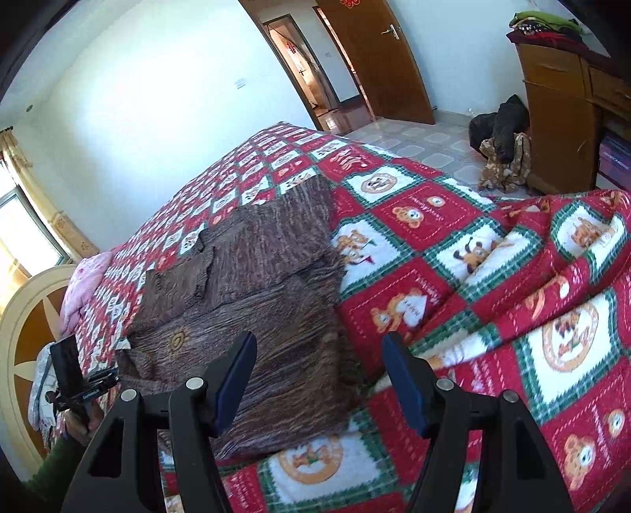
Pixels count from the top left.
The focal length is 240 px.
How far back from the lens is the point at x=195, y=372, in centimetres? Close to 23.7 centimetres.
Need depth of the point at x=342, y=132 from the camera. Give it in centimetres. Roughly 248.3 centimetres from the viewpoint.
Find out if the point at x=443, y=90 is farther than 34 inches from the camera yes
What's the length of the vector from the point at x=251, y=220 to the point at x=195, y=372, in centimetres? Roughly 25.0 centimetres.
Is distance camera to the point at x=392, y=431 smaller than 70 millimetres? no
